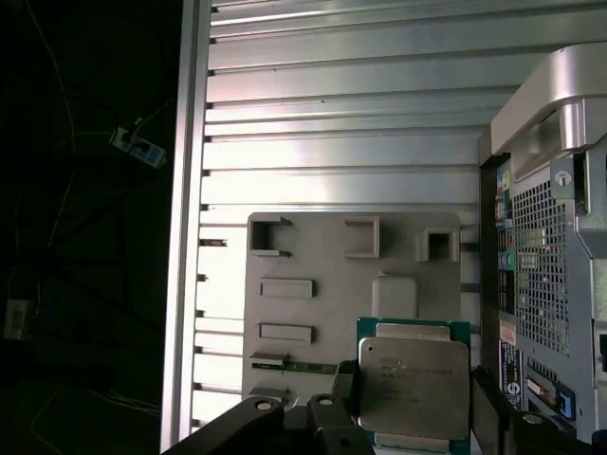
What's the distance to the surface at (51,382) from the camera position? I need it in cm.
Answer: 120.6 centimeters
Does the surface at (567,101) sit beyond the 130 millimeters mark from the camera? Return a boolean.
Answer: True
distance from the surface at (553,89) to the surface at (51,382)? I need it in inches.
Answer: 58.6 inches
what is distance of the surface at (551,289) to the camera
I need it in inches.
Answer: 9.3 inches
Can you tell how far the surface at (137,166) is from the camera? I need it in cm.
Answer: 119.5 centimeters
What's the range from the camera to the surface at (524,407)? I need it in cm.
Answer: 30.2 centimeters
